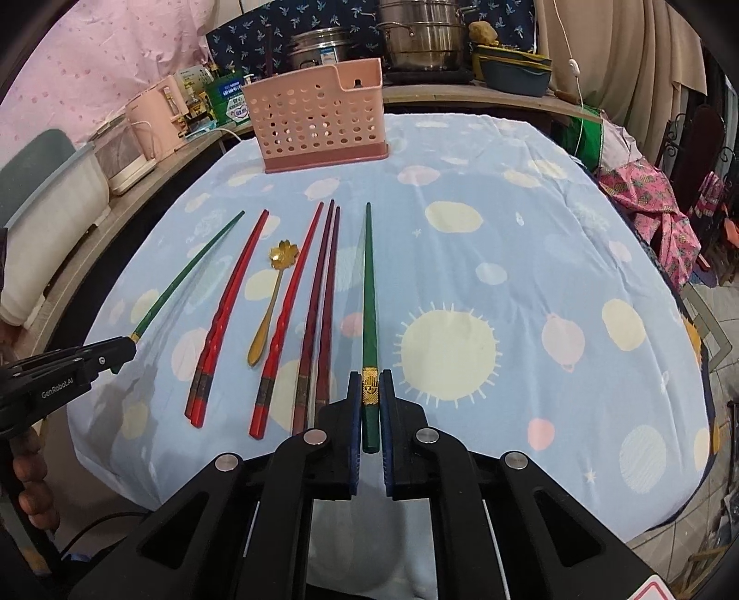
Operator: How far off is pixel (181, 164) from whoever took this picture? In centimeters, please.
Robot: 47.6 centimeters.
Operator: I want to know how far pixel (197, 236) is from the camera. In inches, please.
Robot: 11.9 inches.
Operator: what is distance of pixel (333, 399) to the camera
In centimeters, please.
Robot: 16.0 centimeters.
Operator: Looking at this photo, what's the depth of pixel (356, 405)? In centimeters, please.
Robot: 9.8 centimeters.
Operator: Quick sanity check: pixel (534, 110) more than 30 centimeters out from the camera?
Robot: Yes.
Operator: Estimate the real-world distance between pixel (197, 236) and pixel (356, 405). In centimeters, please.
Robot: 32.0 centimeters.
